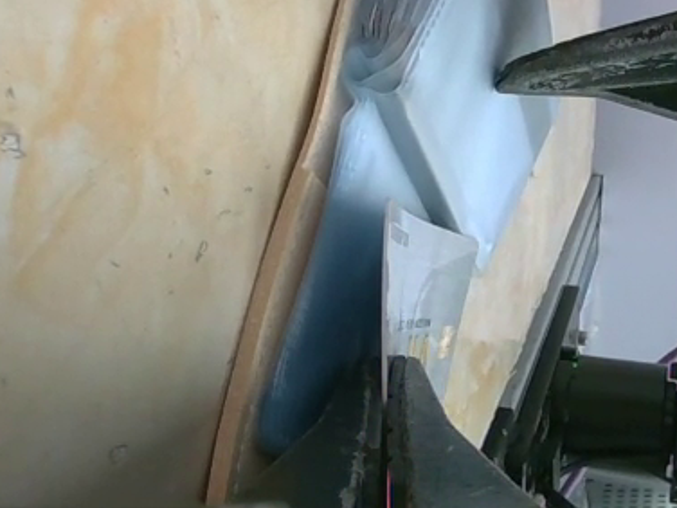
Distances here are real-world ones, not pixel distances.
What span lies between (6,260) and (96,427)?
0.024 metres

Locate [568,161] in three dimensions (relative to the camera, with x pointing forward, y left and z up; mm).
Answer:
(475, -142, 57)

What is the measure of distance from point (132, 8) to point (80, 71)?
12 millimetres

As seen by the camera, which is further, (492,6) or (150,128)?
(492,6)

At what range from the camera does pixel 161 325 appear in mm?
101

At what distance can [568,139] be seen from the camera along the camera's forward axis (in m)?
0.465

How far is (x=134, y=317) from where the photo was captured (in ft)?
0.314

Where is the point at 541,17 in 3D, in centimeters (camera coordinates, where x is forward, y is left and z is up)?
(19.5, -5.1, 6.0)

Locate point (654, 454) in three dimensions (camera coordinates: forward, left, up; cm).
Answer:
(39.4, -16.5, -10.5)

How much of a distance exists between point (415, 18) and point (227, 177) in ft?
0.159

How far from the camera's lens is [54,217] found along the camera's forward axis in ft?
0.270

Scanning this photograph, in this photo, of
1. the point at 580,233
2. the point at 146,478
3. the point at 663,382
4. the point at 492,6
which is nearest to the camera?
the point at 146,478

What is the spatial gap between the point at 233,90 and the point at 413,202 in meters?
0.065

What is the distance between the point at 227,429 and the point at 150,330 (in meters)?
0.025

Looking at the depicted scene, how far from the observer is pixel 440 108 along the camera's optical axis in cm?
15.2

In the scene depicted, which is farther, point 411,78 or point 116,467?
point 411,78

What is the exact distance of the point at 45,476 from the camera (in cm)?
8.4

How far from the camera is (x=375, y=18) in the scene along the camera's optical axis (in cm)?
13.9

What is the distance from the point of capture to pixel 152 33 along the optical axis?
0.309 ft

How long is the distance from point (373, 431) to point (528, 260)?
28.2 centimetres

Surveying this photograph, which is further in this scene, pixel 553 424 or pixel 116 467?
pixel 553 424

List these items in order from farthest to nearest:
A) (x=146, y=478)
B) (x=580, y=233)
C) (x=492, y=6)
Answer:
(x=580, y=233) > (x=492, y=6) > (x=146, y=478)

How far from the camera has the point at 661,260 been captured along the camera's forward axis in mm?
700
